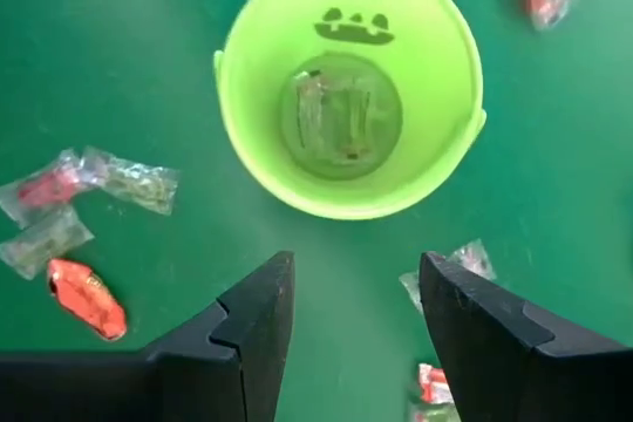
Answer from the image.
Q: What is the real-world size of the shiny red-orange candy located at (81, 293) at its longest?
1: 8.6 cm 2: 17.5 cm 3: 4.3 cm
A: 1: 8.6 cm
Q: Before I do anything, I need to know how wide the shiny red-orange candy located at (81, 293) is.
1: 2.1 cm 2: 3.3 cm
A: 2: 3.3 cm
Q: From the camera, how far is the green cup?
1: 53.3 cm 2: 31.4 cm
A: 2: 31.4 cm
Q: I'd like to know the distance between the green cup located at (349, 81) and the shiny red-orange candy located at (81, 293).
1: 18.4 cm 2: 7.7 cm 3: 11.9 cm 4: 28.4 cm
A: 4: 28.4 cm
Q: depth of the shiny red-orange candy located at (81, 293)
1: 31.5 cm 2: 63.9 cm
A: 1: 31.5 cm
